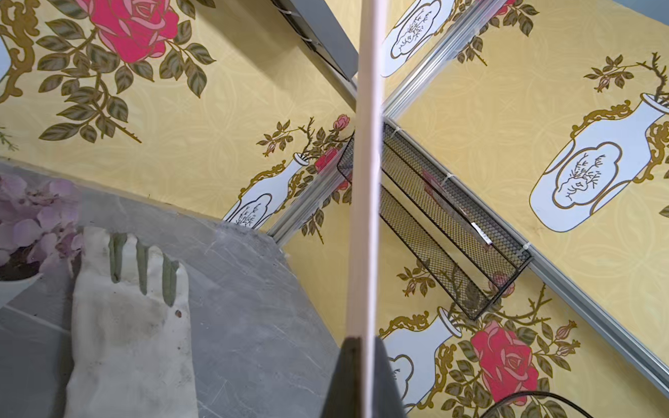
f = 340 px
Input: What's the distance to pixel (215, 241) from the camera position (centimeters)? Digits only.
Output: 67
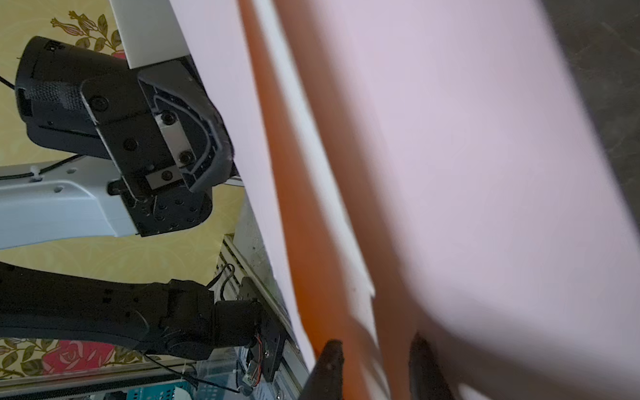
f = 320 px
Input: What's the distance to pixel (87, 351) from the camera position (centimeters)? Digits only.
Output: 74
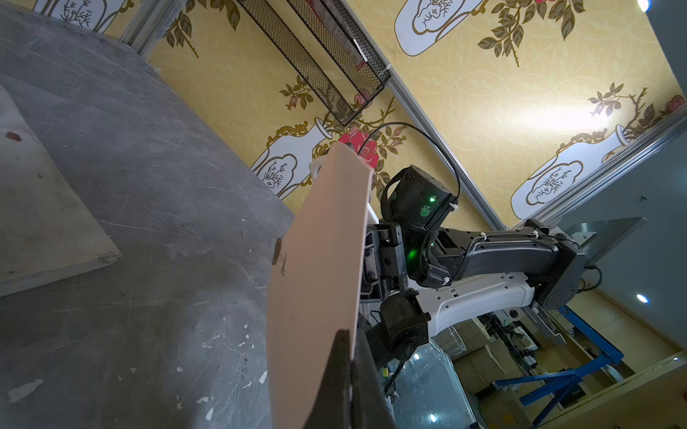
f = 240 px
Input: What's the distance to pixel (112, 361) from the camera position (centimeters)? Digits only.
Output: 20
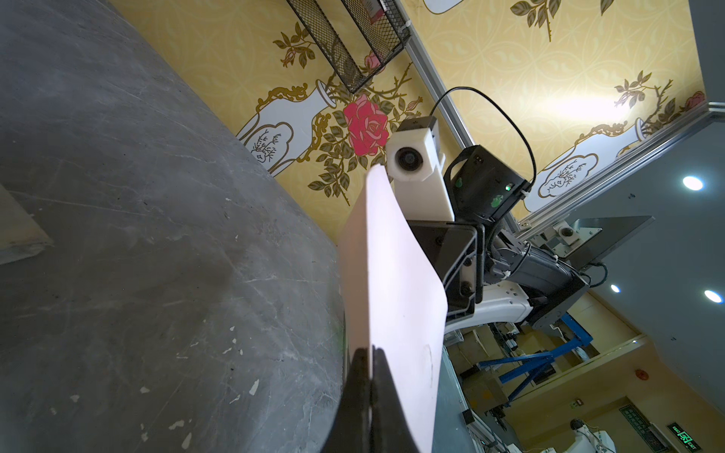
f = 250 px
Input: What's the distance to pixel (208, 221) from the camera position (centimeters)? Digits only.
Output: 33
